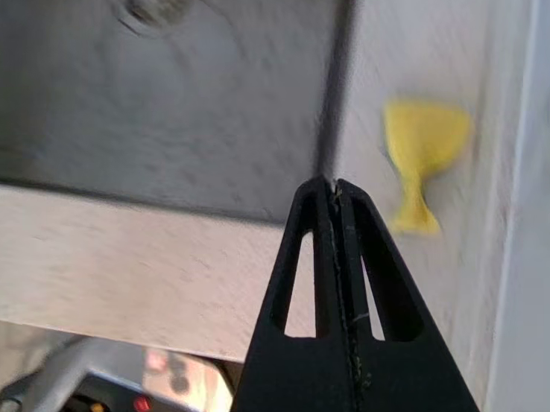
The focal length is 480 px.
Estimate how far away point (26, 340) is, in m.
1.325
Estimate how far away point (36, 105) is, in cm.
61.6
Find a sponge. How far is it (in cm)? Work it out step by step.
Position in the image: (422, 145)
Edge pixels: (427, 99), (427, 235)
Span in the image = 235 - 99 = 136 px
True span ≈ 10.4 cm
Distance = focal length * true span / span in the image = 480 * 10.4 / 136 = 36.7 cm
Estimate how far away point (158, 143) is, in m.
0.610
